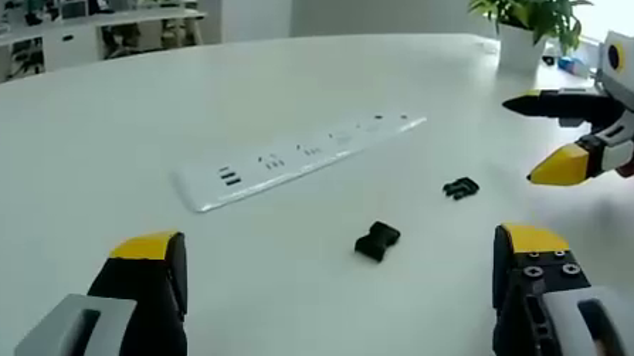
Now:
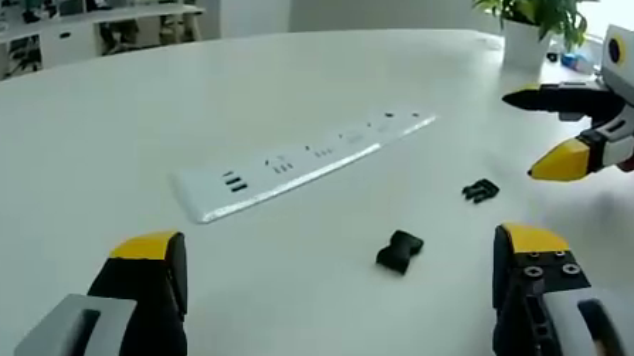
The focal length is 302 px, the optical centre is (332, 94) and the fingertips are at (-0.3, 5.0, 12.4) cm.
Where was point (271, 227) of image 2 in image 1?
[262, 217]
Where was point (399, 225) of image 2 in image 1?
[379, 216]
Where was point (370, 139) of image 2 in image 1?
[359, 139]
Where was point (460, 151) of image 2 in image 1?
[447, 152]
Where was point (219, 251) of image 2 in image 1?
[215, 243]
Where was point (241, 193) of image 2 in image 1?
[236, 186]
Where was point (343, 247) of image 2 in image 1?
[328, 238]
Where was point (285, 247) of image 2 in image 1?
[274, 235]
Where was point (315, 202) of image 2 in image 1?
[304, 195]
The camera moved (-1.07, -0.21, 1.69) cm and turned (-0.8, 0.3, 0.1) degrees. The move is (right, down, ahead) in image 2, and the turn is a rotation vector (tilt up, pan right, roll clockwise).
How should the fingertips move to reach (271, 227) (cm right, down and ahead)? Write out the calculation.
In image 1: (262, 217)
Lens distortion: small
Corrected for the turn = (262, 217) rotated by (0.8, -0.3, -0.1) degrees = (261, 212)
Disparity in y = 212 - 227 = -15 px
Pixels from centre = 212 - 94 = 118 px
Depth = (focal length * move down - pixels from centre * move ahead) / disparity = (302 * (-0.21) - 118 * 1.69) / (-15) = (-63.42 - 199.42) / (-15) = -262.84 / (-15) = 17.5 cm
Right of the camera: about -3.9 cm
Down from the camera: about 8.4 cm
From the fingertips = (right, down, depth) - fingertips = (-3.9, 8.4, 17.5) - (-0.3, 5.0, 12.4) = (-3.6, 3.4, 5.1) cm
Between the fingers? no
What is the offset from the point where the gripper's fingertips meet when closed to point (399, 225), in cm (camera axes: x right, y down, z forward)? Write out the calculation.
In image 1: (379, 216)
Lens distortion: noticeable, but triangulation still works here
Corrected for the turn = (379, 216) rotated by (0.8, -0.3, -0.1) degrees = (377, 211)
Disparity in x = 377 - 399 = -22 px
Pixels from centre = 377 - 332 = 45 px
Depth = (focal length * move right - pixels from centre * move ahead) / disparity = (302 * (-1.07) - 45 * 1.69) / (-22) = (-323.14 - 76.05) / (-22) = -399.19 / (-22) = 18.1 cm
Right of the camera: about 4.4 cm
Down from the camera: about 8.6 cm
From the fingertips = (right, down, depth) - fingertips = (4.4, 8.6, 18.1) - (-0.3, 5.0, 12.4) = (4.7, 3.6, 5.7) cm
Between the fingers? no
